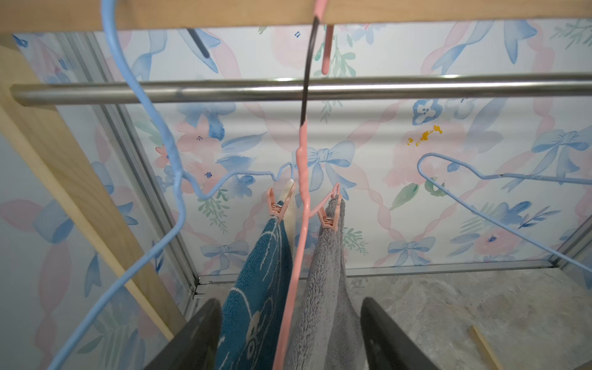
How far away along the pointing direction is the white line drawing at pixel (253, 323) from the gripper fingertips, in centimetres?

7.4 centimetres

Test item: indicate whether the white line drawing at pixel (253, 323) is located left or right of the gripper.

Left

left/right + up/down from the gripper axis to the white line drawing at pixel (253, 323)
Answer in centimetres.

4.0 centimetres left, 13.3 centimetres down

